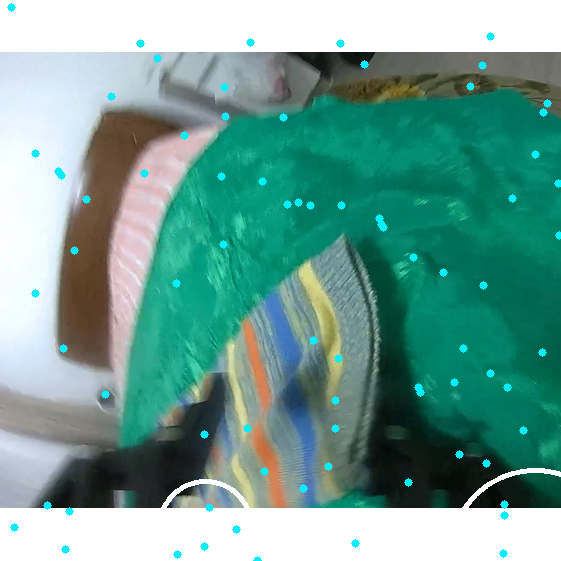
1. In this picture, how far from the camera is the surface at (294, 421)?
12.0 centimetres.
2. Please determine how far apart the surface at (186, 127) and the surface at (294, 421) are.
186.7 centimetres.
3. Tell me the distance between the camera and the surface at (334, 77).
125.7 centimetres.
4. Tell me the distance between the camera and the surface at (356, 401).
9.6 centimetres.
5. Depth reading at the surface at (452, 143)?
12.9 centimetres.
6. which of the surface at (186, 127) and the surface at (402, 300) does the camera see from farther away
The surface at (186, 127).
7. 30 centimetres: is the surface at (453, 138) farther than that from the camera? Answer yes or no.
No.
